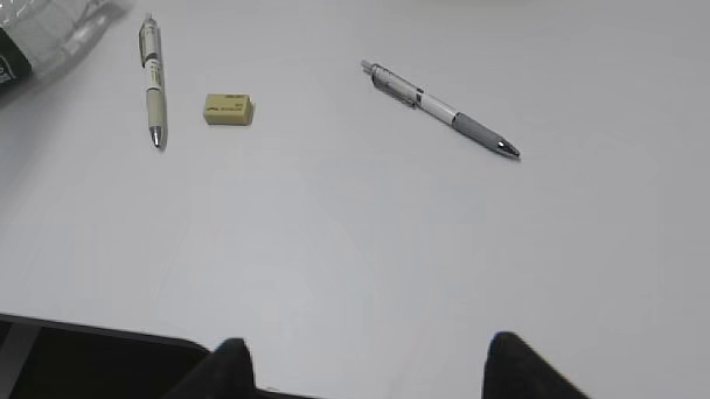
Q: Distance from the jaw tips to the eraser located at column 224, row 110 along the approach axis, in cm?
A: 34.0
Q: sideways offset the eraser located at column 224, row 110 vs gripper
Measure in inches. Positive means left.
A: 4.0
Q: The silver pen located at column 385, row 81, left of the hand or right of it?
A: right
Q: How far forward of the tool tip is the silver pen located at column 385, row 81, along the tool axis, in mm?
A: 355
